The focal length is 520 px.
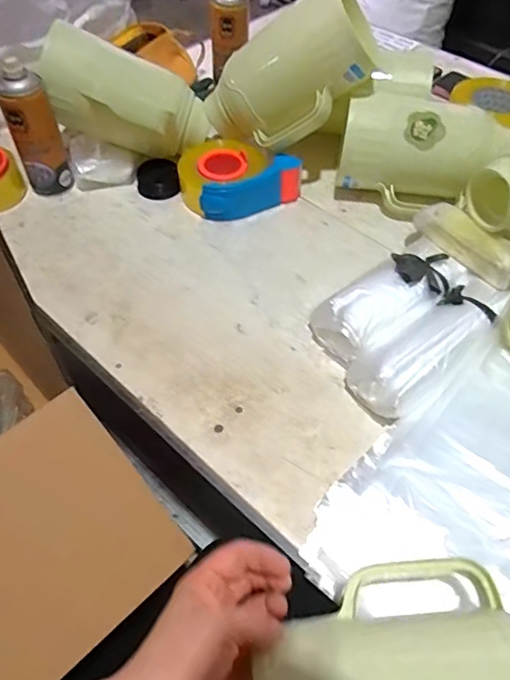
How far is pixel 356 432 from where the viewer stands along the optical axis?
0.573 metres

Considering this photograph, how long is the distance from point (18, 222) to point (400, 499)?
2.100ft

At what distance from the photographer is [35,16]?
40.86 inches

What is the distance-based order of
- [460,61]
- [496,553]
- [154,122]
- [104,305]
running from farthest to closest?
[460,61] → [154,122] → [104,305] → [496,553]

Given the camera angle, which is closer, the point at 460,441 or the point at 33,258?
the point at 460,441

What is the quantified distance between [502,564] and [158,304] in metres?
0.468

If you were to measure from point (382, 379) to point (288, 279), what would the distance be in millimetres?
219

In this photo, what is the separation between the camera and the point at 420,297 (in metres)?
0.633

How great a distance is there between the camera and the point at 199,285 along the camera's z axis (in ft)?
2.247

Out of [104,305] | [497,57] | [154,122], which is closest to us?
[104,305]

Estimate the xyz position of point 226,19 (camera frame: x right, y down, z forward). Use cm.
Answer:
(-4.7, -53.1, 86.3)

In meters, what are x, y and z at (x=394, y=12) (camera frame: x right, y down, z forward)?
(0.524, -1.229, 1.958)

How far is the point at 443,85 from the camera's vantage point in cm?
100.8

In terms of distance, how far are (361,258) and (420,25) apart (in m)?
1.738

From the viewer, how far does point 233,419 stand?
1.890 ft

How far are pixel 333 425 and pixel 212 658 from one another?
11.99 inches

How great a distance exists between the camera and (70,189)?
795 mm

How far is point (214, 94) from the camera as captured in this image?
0.790 metres

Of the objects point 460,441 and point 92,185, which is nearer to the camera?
point 460,441

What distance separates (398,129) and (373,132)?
0.034m

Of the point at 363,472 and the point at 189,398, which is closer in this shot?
the point at 363,472

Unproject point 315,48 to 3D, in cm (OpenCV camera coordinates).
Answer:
(8.1, -39.2, 70.3)

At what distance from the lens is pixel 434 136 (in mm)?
719
